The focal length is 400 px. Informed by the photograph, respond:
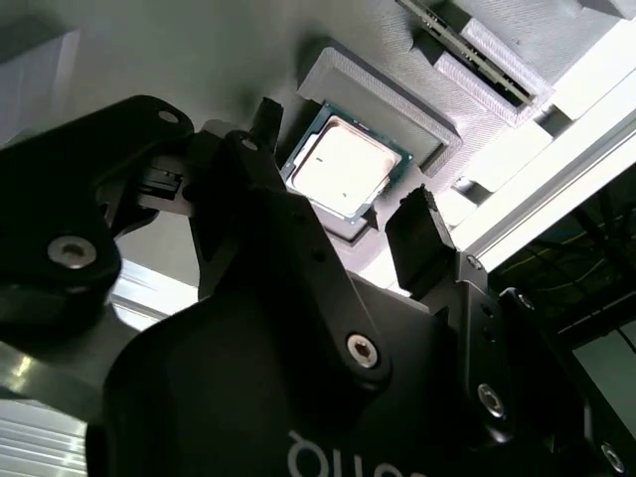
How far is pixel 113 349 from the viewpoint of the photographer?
0.208ft

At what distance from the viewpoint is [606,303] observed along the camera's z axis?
1310 mm

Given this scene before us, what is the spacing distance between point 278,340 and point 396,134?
0.09 meters

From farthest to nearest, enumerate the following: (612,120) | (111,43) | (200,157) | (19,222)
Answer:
(612,120) → (111,43) → (200,157) → (19,222)

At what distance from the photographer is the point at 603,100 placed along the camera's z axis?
146mm

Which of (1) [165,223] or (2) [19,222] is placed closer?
(2) [19,222]

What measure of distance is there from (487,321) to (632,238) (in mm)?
1540

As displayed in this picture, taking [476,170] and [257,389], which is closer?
[257,389]

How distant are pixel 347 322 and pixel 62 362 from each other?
0.05 m

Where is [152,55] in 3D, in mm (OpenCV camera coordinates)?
(-54, -60, 130)

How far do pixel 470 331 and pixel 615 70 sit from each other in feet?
0.39

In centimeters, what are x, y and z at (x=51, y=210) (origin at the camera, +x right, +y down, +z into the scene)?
(-4.4, -0.4, 6.5)

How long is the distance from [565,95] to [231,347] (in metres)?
0.15

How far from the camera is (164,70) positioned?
13.3 cm

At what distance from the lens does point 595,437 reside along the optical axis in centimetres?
8.5

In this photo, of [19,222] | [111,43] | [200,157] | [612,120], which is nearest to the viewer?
[19,222]

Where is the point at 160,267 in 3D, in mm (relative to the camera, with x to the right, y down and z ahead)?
(-77, 15, 196)

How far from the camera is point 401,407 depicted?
0.236 ft

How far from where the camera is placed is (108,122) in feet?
0.29

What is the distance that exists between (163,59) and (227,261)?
0.08 meters

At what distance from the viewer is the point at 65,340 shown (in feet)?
0.20

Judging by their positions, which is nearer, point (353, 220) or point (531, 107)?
point (531, 107)

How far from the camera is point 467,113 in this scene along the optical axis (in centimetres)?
14.0
